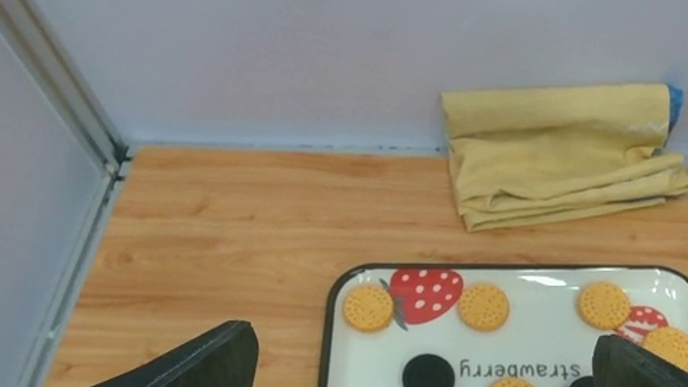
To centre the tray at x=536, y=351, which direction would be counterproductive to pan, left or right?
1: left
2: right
1

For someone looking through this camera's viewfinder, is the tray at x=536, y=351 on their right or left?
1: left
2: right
2

